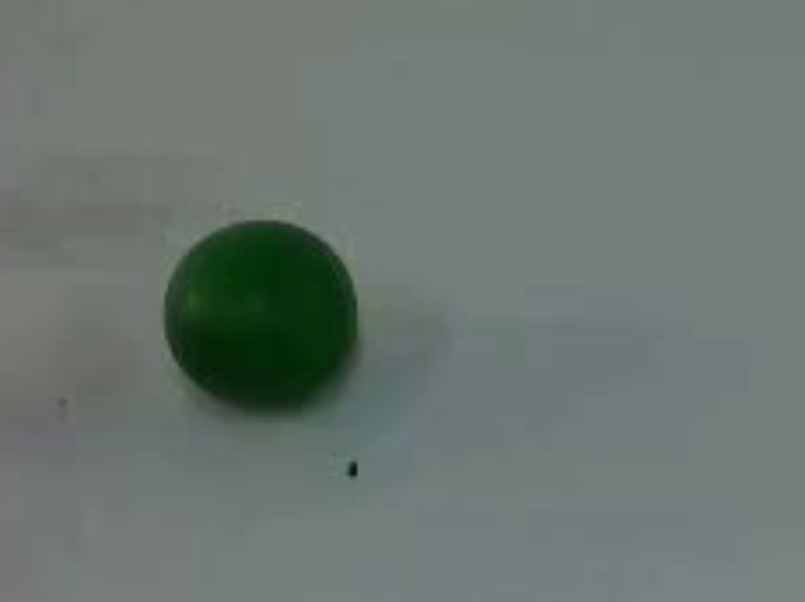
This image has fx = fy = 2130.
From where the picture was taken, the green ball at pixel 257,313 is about 48 cm away.
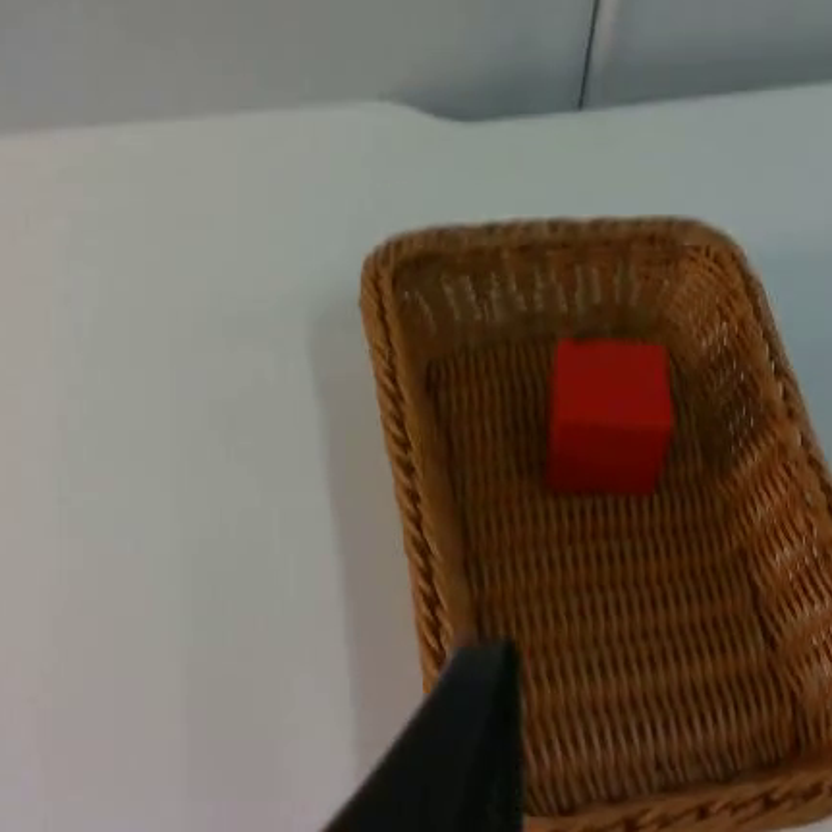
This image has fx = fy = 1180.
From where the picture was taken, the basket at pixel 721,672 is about 50 cm away.
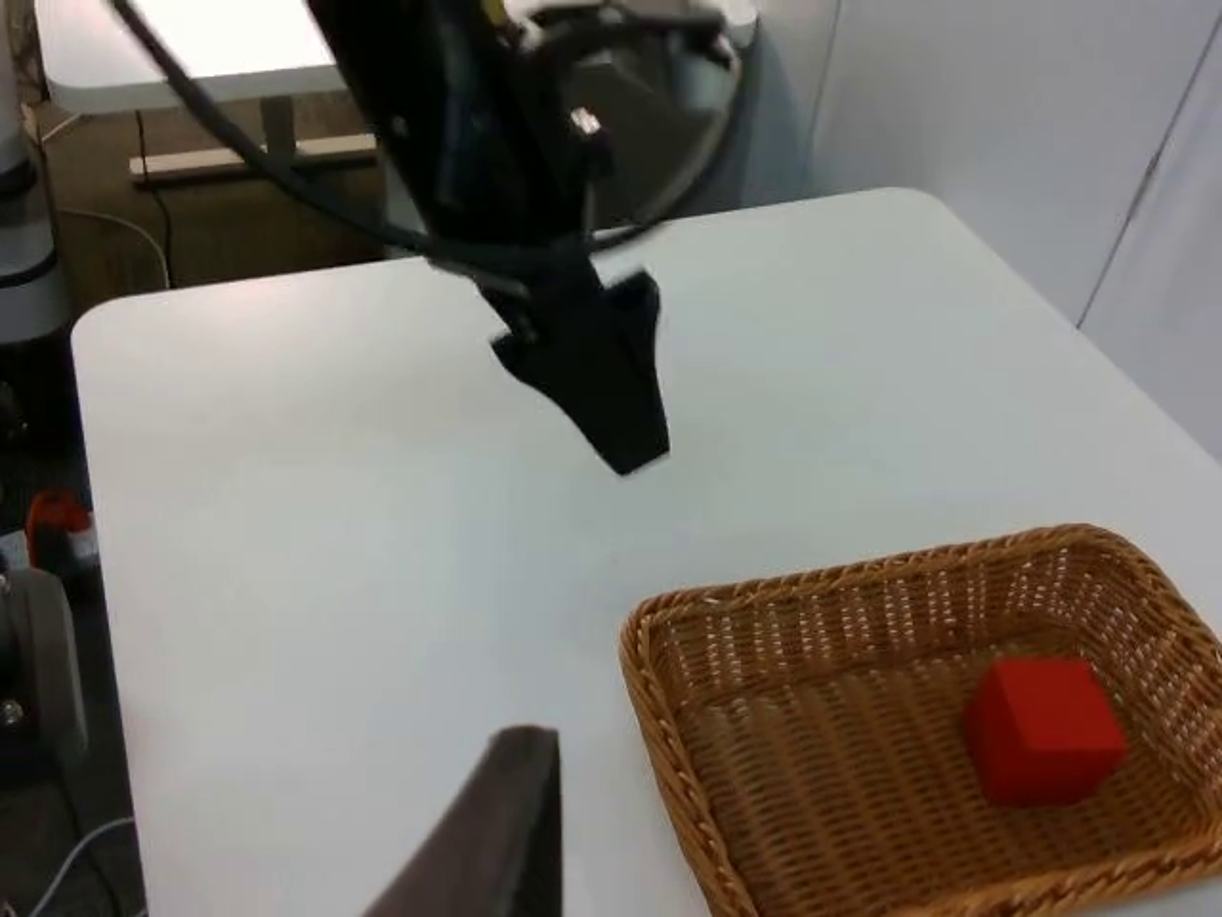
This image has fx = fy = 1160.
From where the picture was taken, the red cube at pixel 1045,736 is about 53 cm away.
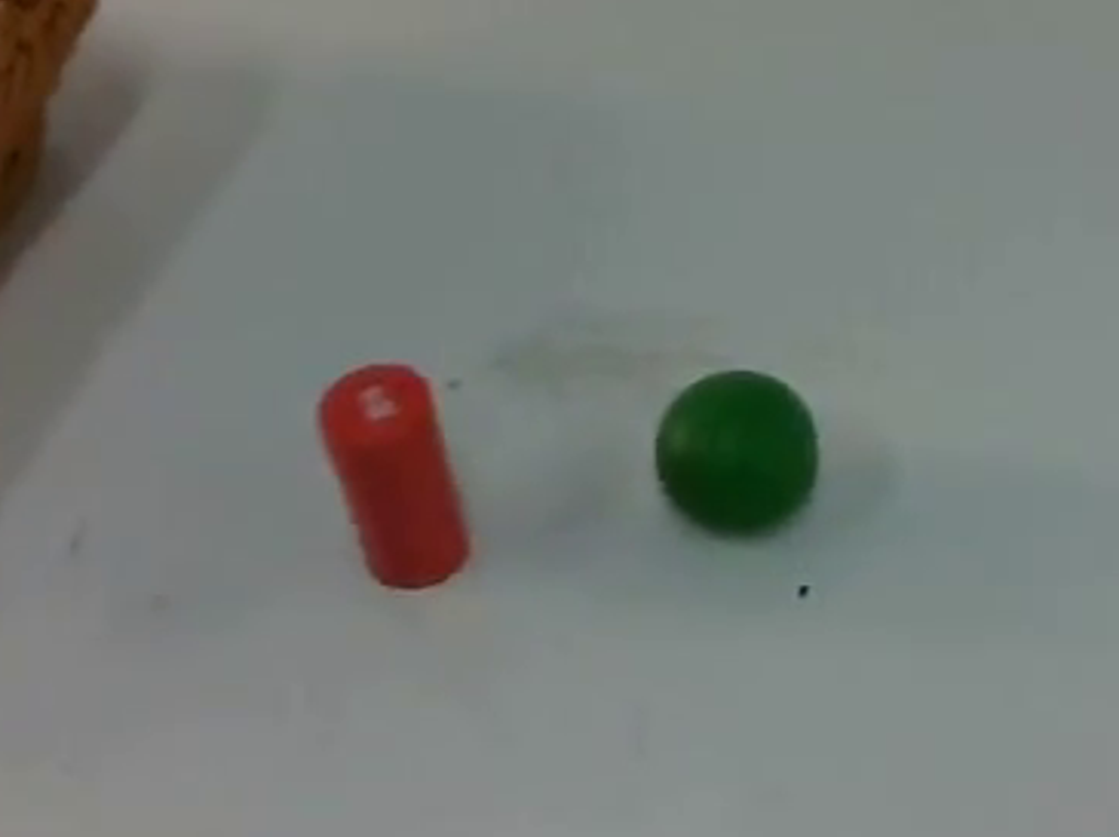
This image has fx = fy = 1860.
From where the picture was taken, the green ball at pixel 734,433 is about 49 cm away.
